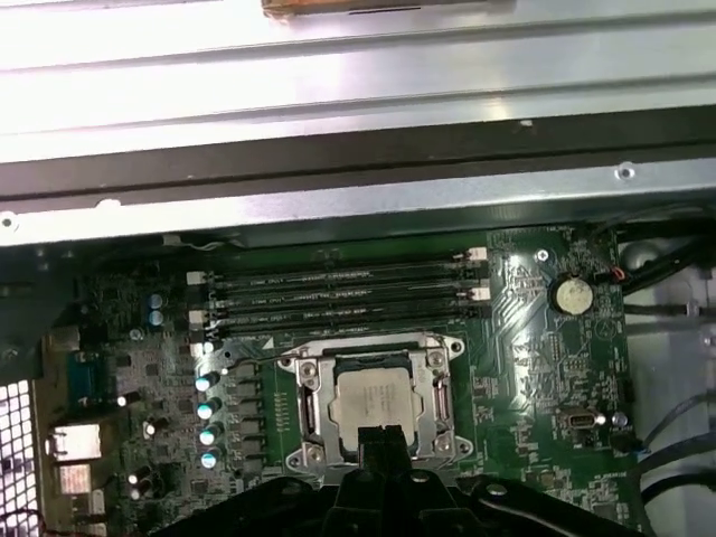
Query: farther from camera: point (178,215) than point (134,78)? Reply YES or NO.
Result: NO
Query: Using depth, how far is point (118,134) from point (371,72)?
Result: 6.4 in
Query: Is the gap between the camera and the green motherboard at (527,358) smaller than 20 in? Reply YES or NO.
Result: YES
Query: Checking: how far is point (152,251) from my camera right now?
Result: 8.8 in
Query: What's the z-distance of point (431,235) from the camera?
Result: 9.7 in
